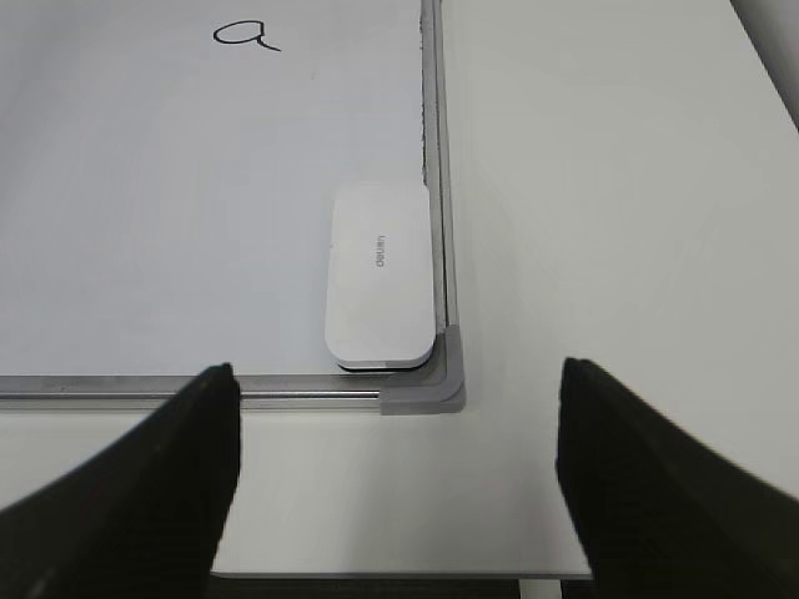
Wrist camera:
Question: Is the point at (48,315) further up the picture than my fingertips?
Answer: yes

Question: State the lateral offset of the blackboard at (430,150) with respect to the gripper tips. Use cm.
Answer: right by 3.1 centimetres

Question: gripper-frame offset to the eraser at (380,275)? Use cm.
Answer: left by 0.5 centimetres, down by 7.0 centimetres and forward by 21.7 centimetres

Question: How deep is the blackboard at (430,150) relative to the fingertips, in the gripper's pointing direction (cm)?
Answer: 34.4 centimetres

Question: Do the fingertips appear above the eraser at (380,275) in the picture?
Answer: no

